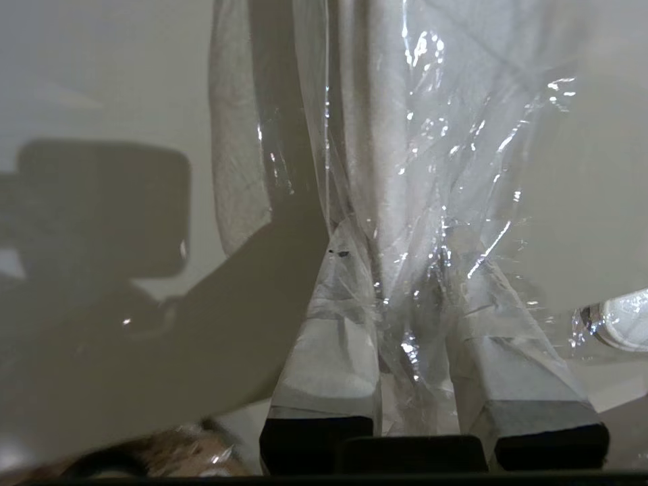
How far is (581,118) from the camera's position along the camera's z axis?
0.638ft

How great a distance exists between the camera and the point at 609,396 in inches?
19.43

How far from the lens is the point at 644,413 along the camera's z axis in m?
0.478

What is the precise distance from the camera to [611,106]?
0.635 ft

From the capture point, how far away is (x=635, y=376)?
488 mm

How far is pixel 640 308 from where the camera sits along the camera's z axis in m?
0.428

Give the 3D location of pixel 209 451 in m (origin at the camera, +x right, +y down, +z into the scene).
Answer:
(-0.090, 0.165, 0.354)

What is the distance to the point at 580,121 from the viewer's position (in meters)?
0.195

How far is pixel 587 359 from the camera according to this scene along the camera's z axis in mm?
470

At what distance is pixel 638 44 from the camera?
0.620 ft

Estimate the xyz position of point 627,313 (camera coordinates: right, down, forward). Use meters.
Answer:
(0.309, 0.072, 0.424)
